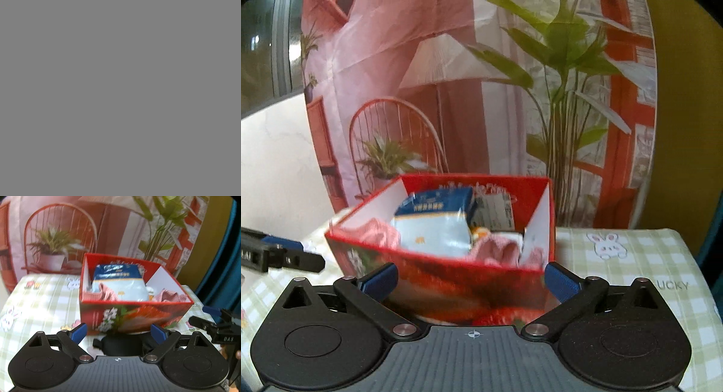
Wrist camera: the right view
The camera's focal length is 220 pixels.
The red box at (451,280) sits 226 millimeters from the camera.
The distance from the camera to pixel (414,280) comes out to 248 millimeters.
The distance from the camera to pixel (393,57) comes out to 481 millimeters.
The distance from the camera to pixel (616,129) is 384 millimeters.
Seen from the camera, of pixel (504,80) and pixel (372,307) the further one is pixel (504,80).
In camera coordinates, pixel (620,208) has a depth of 460 millimeters.
In camera coordinates, pixel (285,295) has a depth of 60 millimeters.
Measured in 3D, the distance from pixel (616,129) to pixel (285,295) is 540 millimeters.
